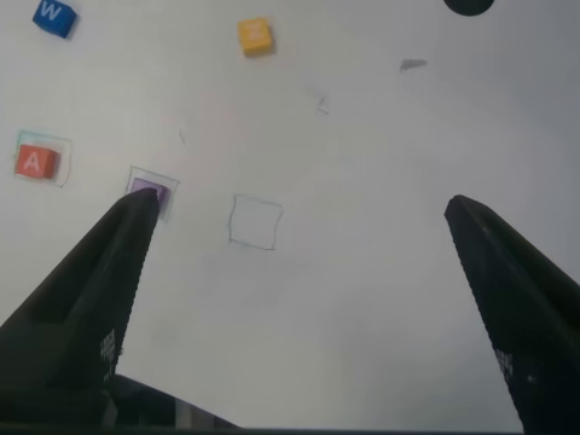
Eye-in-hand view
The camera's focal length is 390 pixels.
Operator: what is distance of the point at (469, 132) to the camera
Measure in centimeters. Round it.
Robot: 42 cm.
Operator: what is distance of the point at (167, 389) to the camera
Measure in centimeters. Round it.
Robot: 39 cm.
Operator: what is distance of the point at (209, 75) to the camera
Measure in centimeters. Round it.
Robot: 41 cm.
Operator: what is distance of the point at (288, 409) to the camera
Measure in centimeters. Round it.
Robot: 39 cm.
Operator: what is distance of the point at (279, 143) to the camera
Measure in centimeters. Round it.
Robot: 41 cm.
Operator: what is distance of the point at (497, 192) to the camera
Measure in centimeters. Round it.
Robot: 41 cm.
